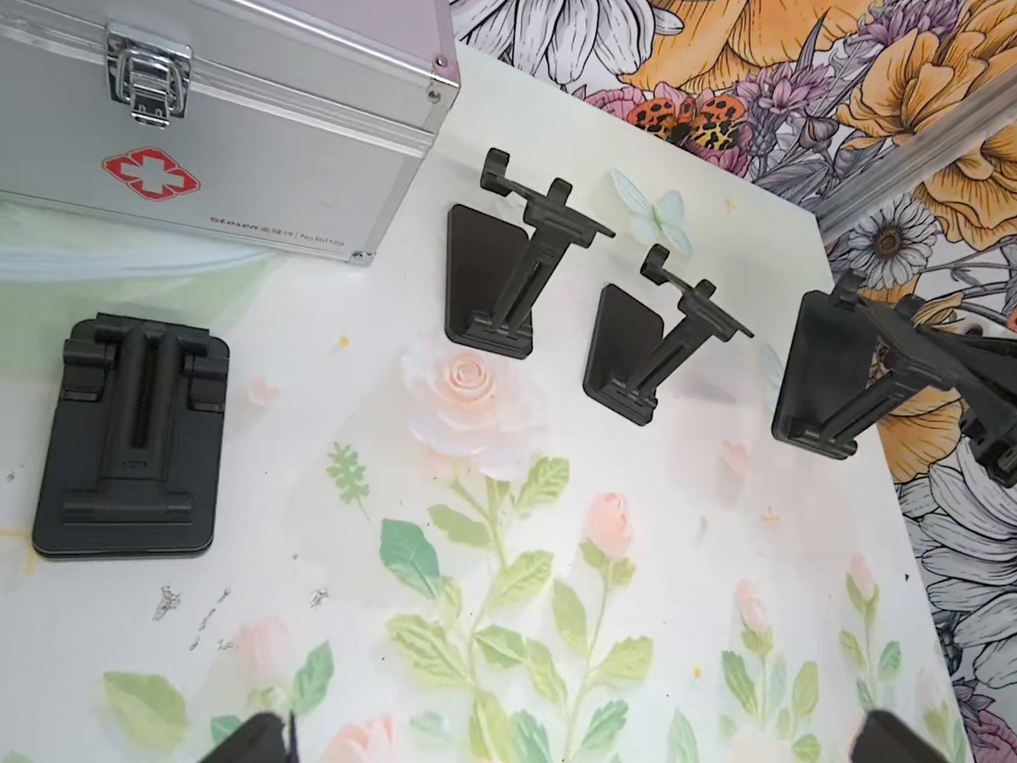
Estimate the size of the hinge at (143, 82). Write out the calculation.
Actual span ≈ 4.0 cm
Opposite edges: (139, 121), (150, 34)
Span in pixels = sqrt((150 - 139)^2 + (121 - 34)^2) = 88 px
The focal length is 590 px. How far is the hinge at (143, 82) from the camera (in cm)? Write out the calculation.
Depth = focal length * actual span / span in pixels = 590 * 4.0 / 88 = 26.8 cm
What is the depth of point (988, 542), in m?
0.704
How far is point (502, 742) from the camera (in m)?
0.359
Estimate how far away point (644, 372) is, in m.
0.476
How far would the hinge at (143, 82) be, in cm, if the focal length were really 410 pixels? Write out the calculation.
Depth = focal length * actual span / span in pixels = 410 * 4.0 / 88 = 18.6 cm
